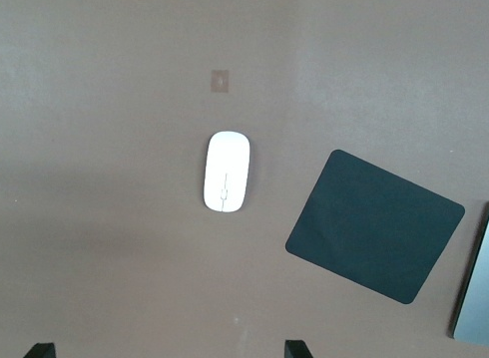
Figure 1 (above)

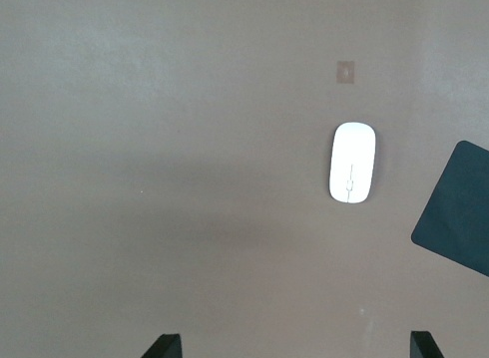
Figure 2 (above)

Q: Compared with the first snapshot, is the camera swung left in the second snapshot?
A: yes
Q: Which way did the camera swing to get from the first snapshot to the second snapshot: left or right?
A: left
